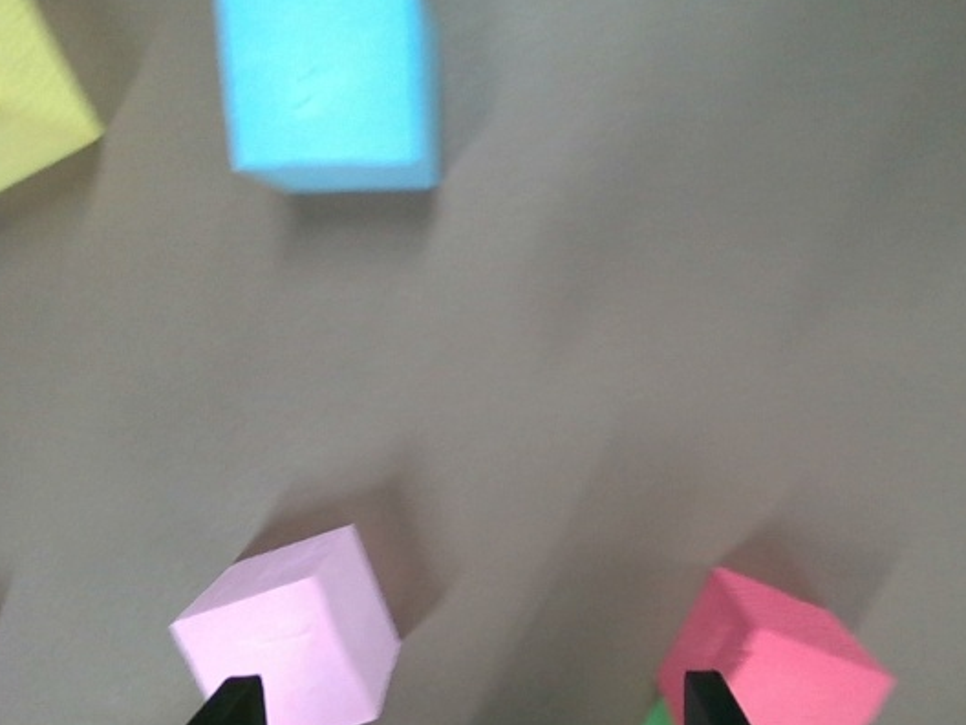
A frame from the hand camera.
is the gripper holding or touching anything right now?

It doesn't look like it's holding anything; the fingers are open and apart, though their tips overlap two blocks in the view.

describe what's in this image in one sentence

A wrist camera view of a plain grey surface with a blue block and part of a yellow one at the top, a light pink block and a pinkish-red block at the bottom, a bit of something green at the bottom edge, and two black gripper fingertips.

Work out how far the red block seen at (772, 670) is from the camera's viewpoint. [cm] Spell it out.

Twenty-six centimetres.

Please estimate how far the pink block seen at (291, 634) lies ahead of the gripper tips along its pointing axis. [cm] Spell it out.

Nine centimetres.

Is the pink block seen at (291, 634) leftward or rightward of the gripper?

Left.

